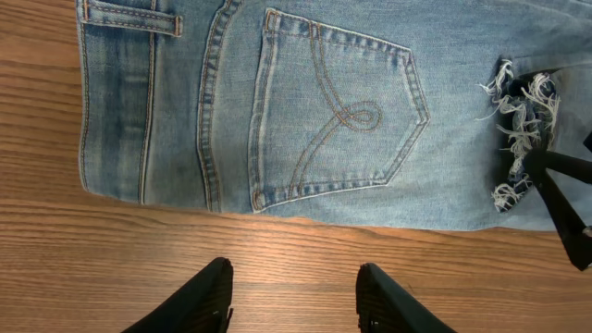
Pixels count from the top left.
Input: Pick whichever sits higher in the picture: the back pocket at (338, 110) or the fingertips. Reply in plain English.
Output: The back pocket at (338, 110) is higher in the picture.
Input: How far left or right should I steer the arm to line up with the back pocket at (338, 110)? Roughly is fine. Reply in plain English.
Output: 3 cm to the right, more or less.
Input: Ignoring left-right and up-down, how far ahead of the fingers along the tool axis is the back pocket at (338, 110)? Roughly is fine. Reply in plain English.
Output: 16 cm along the approach axis.
